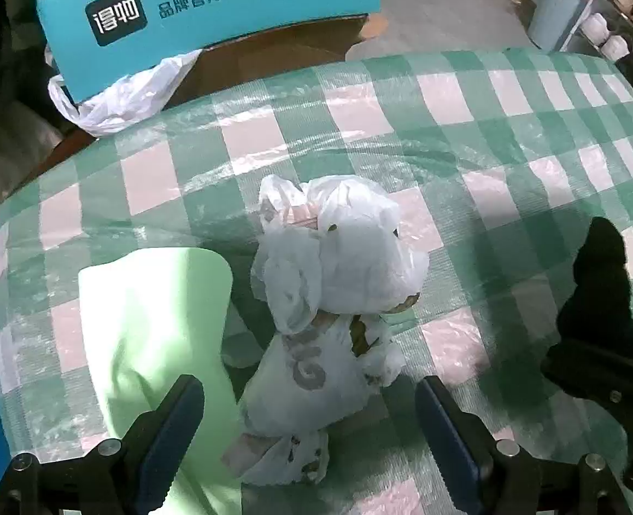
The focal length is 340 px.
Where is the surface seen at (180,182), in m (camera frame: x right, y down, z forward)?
(-0.070, -0.040, 0.160)

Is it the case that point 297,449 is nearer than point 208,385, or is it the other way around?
point 297,449

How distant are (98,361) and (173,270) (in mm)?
56

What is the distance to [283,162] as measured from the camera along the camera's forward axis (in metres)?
0.17

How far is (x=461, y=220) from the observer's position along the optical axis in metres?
0.17

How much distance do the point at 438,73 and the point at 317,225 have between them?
0.14 meters

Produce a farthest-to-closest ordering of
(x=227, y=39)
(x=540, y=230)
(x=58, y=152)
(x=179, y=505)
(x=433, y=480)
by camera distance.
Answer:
(x=58, y=152) > (x=227, y=39) > (x=540, y=230) > (x=433, y=480) > (x=179, y=505)

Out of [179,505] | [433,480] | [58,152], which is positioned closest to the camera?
[179,505]

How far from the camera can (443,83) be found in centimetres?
18.0

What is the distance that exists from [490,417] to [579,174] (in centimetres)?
17.9

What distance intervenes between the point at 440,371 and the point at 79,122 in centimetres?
37.5

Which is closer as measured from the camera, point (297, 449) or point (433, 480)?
point (297, 449)

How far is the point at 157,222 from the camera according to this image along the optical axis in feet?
0.51

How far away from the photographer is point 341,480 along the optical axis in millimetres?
127

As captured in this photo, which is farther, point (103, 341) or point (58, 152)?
point (58, 152)

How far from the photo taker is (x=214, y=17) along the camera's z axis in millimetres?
250

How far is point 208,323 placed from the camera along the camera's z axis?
134 mm

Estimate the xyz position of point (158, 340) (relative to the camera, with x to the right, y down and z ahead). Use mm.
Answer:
(-71, 36, 136)

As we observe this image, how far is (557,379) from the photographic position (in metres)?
0.10

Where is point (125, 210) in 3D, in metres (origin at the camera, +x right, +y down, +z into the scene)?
(-0.099, -0.026, 0.154)

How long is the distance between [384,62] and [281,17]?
0.18 metres

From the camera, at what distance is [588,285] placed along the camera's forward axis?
10.6 centimetres

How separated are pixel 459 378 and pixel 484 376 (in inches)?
0.56
